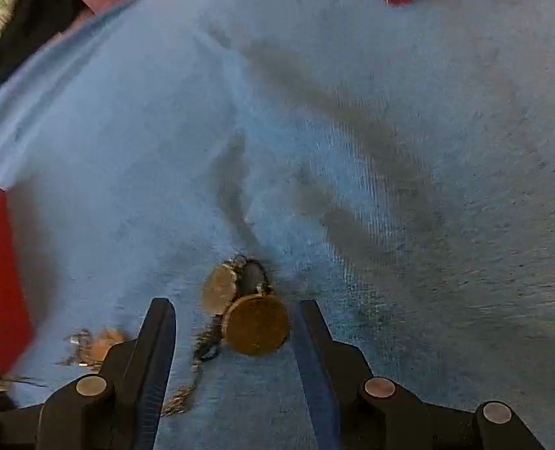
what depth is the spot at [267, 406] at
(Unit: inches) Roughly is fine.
6 inches
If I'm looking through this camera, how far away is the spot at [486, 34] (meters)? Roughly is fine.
0.16 meters
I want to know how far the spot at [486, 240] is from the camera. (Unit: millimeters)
126 millimeters
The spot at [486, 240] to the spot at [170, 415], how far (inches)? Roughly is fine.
6 inches
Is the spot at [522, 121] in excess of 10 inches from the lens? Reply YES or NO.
NO
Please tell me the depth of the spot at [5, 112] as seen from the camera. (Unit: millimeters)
472 millimeters
